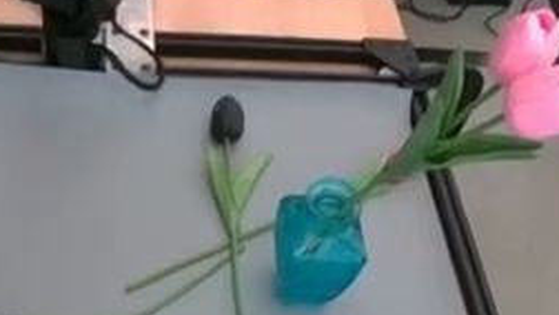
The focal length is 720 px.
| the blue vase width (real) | 0.070 metres |
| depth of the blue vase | 0.563 metres |
